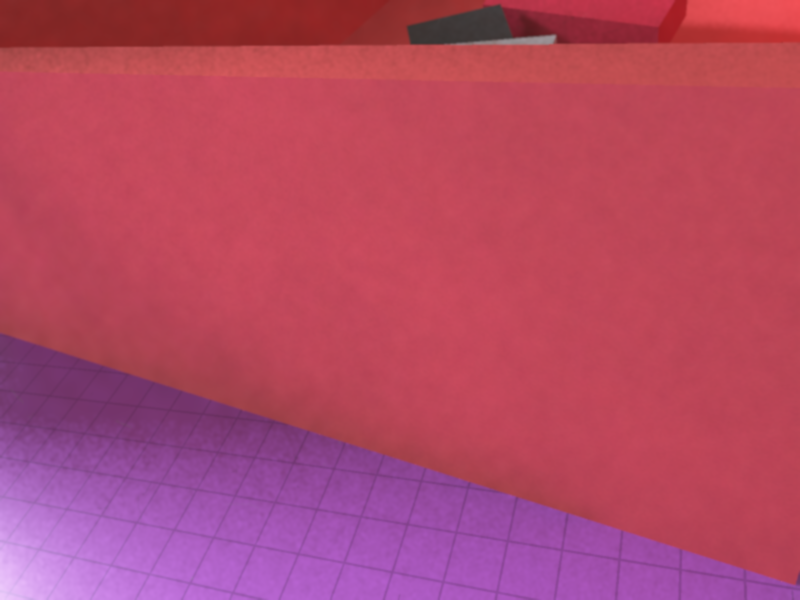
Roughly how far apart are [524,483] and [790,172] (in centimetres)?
11.1

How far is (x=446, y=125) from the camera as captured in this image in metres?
0.118

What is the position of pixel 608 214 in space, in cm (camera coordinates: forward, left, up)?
(11.5, -3.4, 1.4)

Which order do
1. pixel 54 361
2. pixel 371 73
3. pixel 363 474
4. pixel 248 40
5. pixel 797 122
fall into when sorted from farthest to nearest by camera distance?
pixel 248 40 > pixel 54 361 > pixel 363 474 > pixel 371 73 > pixel 797 122

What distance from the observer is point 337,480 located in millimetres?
208

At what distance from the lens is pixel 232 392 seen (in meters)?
0.232

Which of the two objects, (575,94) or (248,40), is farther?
(248,40)

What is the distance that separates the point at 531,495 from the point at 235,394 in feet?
0.331

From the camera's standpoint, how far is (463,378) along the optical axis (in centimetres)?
16.5

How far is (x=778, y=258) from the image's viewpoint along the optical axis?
0.347 ft

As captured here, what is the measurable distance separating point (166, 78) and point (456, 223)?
0.215 ft

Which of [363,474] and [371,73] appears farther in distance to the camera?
[363,474]

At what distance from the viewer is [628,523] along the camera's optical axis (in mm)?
174

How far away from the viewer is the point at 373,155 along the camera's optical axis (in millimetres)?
130

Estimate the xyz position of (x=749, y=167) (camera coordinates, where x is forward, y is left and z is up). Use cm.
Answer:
(9.8, -4.8, 1.8)

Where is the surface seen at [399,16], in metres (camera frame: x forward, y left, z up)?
(0.466, 0.000, 0.186)

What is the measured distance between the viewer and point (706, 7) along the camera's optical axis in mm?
376

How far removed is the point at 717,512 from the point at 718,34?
0.915 ft

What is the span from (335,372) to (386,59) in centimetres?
9.2

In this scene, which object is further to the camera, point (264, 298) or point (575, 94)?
point (264, 298)

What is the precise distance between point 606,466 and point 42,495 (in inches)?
6.97

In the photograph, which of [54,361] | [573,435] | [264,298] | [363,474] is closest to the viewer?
[573,435]

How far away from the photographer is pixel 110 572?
0.662 feet
